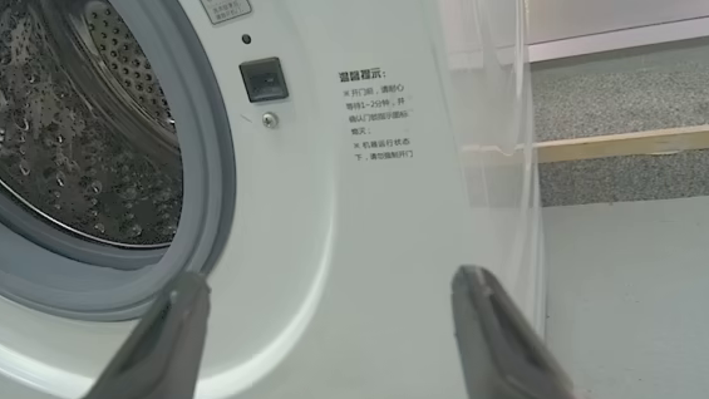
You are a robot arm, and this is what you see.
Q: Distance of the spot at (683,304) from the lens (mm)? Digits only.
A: 807
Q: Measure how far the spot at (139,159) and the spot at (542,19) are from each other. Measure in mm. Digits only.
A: 883
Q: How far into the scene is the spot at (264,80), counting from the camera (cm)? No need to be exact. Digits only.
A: 33
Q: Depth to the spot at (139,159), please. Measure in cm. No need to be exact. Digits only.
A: 80
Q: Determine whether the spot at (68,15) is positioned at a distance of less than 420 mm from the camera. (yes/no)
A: No.
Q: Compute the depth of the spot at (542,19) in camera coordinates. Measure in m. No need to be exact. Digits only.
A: 1.28
